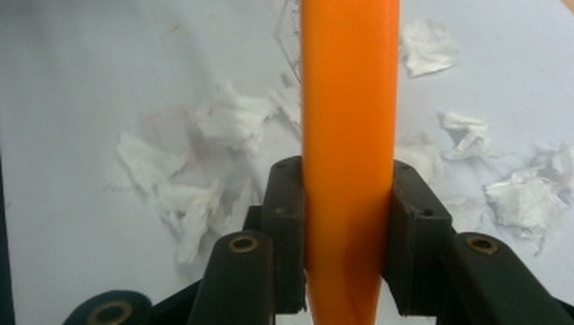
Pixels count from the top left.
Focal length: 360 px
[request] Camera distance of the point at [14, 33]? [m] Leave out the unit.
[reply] 0.261
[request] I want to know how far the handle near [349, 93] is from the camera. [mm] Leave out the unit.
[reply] 81
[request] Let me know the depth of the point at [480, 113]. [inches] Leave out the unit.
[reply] 10.8
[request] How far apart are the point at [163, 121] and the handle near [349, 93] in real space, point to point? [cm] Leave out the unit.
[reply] 18.6
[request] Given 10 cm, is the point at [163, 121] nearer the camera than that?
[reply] no
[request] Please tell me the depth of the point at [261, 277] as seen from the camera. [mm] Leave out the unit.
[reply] 62
